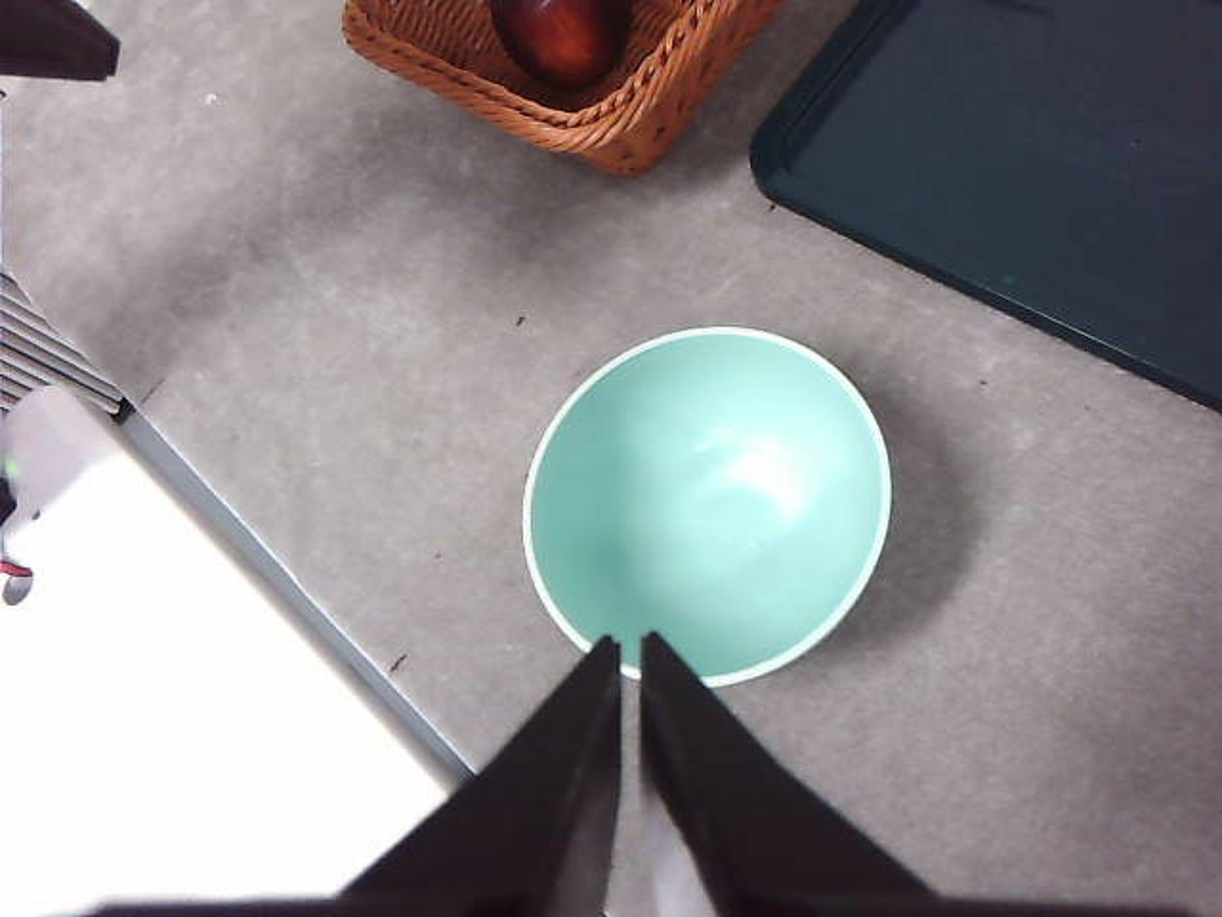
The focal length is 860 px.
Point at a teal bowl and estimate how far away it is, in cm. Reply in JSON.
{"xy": [707, 507], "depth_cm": 32.9}
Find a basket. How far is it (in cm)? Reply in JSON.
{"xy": [621, 123], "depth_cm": 33.9}
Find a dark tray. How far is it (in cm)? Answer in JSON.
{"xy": [1020, 148], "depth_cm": 34.0}
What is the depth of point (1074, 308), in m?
0.308
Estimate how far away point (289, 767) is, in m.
0.350
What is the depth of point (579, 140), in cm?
34.3
